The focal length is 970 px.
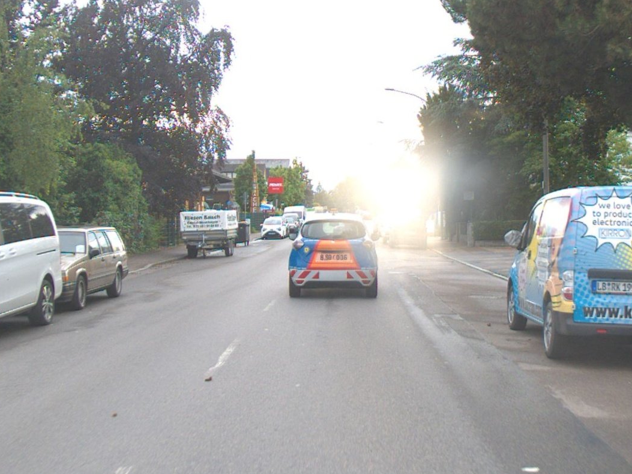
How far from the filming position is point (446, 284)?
20.9 metres

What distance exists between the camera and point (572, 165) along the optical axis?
4538 cm

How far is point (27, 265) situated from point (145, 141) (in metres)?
32.7

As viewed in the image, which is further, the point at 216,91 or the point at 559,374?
the point at 216,91

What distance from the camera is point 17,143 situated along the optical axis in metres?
22.1

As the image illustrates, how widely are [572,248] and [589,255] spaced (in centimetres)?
23

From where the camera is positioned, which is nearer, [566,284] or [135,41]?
[566,284]

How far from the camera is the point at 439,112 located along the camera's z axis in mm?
50581

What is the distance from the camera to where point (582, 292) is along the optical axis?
1002 centimetres

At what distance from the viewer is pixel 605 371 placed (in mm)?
9534

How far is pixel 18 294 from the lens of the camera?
13.6 m

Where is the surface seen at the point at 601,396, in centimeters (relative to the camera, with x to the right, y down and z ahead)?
(242, 130, 817)

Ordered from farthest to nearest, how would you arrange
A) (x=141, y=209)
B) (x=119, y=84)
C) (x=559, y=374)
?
(x=119, y=84)
(x=141, y=209)
(x=559, y=374)

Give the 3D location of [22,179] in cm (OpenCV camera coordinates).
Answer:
(-671, -125, 2248)

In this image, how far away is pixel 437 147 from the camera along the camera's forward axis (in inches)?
2015

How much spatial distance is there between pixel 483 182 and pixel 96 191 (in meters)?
20.0

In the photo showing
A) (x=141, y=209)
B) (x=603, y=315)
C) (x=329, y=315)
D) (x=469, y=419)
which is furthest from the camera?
(x=141, y=209)

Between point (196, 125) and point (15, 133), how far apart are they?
23.8 m

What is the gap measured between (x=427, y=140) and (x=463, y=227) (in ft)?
18.2

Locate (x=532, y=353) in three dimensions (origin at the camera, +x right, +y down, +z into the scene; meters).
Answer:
(2.40, 1.24, 10.72)

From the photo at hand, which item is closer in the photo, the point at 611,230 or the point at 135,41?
the point at 611,230

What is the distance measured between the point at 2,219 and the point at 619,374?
328 inches

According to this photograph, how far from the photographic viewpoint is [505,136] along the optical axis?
152ft
